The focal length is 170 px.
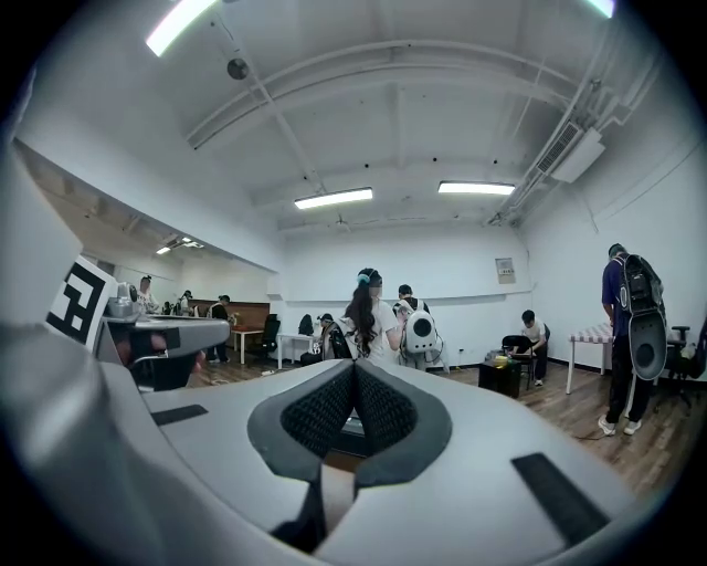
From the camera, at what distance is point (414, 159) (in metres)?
2.41

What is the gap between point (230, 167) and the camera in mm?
2406

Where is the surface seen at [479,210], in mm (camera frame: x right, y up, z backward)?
(2903, 1547, -3238)

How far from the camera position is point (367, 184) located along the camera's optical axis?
119.55 inches

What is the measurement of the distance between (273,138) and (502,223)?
16.708 ft

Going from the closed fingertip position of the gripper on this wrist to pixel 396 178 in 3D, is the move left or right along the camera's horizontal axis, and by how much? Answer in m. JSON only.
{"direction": "right", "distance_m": 0.778}

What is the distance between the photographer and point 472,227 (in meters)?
3.46

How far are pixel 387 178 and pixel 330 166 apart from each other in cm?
105.7

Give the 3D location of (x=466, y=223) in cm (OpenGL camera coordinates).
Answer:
(267.7, 127.8, -350.7)

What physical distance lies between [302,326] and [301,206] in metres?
2.63

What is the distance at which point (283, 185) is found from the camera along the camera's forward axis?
9.951 ft

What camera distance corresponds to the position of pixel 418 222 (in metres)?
3.77

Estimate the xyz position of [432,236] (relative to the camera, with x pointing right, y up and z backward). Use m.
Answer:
(1.808, 0.961, -3.666)

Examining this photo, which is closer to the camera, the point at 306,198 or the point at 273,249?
the point at 306,198

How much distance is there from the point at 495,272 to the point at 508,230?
3.944 ft

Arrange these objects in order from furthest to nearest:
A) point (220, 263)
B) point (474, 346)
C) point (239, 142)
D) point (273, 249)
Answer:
point (220, 263), point (273, 249), point (474, 346), point (239, 142)

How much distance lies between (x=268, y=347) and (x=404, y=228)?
436.4cm

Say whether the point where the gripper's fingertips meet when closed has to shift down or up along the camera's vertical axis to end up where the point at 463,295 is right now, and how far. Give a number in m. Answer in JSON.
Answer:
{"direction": "down", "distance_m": 0.345}

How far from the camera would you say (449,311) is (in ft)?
10.86

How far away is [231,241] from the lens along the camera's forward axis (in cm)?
276.3

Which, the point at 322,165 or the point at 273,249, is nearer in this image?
the point at 322,165

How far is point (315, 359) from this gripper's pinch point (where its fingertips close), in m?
3.10

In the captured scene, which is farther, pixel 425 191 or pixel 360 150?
pixel 425 191

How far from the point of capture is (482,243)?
333.0 cm

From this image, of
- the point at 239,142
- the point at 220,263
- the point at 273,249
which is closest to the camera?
the point at 239,142

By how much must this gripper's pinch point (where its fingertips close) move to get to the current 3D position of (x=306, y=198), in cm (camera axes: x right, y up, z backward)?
(-78.6, 135.0, -246.6)

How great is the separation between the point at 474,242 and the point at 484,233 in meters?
0.38
